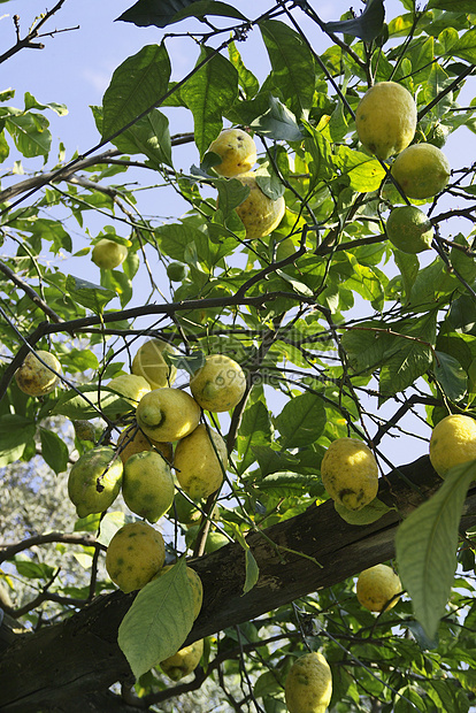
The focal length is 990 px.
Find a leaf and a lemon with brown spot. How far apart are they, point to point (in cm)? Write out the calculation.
Leaf: at (158, 620), depth ≈ 94.6 cm
Lemon with brown spot: at (200, 462), depth ≈ 104.7 cm
Gap across the image ≈ 14.4 cm
Depth gap = 104.7 - 94.6 = 10.1 cm
Distance = √(gap across the image² + depth gap²) = √(14.4² + 10.1²) = 17.6 cm
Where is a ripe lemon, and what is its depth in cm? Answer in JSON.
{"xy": [385, 119], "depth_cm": 93.2}
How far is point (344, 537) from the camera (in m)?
1.15
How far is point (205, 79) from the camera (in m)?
1.00
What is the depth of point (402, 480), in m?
1.13
